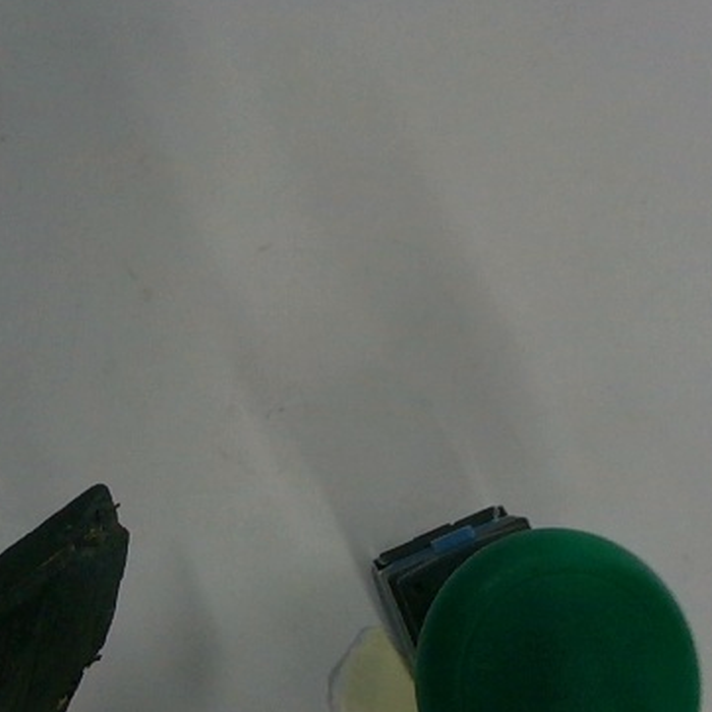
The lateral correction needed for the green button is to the right.
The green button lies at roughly 9.7 centimetres from the camera.
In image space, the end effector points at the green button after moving down.
